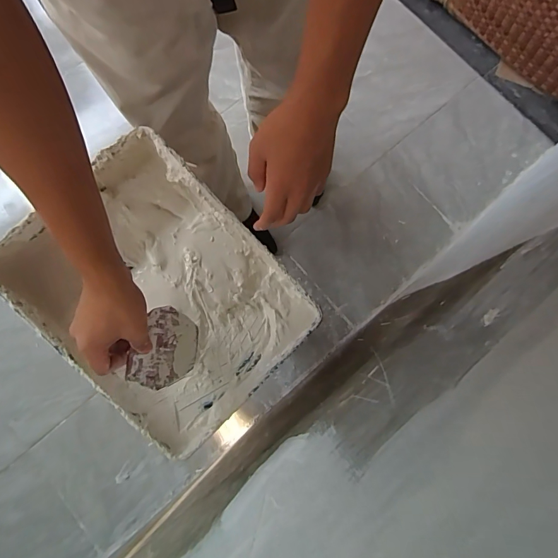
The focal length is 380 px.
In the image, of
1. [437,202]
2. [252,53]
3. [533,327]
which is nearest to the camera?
[533,327]

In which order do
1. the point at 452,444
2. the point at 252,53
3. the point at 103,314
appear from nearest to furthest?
the point at 452,444 → the point at 103,314 → the point at 252,53

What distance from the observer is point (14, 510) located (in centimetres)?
84.8

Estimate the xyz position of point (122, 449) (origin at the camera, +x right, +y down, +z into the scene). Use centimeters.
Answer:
(-36.8, 39.9, 88.0)

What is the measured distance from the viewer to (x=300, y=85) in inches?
12.83

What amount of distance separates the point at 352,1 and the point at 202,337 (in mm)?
405

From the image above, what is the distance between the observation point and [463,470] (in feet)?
0.555

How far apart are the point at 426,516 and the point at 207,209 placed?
17.33 inches

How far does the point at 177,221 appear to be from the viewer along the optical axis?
53.0 centimetres

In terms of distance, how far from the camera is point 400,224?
1013 mm

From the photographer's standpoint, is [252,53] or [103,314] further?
[252,53]

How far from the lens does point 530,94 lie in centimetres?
112.5

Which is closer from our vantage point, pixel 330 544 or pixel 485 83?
pixel 330 544

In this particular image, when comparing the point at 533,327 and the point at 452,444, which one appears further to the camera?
the point at 533,327

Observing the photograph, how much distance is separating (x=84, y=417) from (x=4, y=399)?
0.199 metres

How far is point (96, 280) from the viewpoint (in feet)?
1.146

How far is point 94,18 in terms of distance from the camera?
15.39 inches

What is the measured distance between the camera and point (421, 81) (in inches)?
42.01

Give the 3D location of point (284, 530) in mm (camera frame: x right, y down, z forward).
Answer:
(4, 171, 255)

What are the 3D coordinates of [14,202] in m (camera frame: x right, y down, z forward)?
(-0.716, -0.208, 1.019)

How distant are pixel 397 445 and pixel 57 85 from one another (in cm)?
36.7

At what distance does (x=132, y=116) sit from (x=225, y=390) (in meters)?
0.415

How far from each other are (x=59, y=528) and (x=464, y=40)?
1.752 m
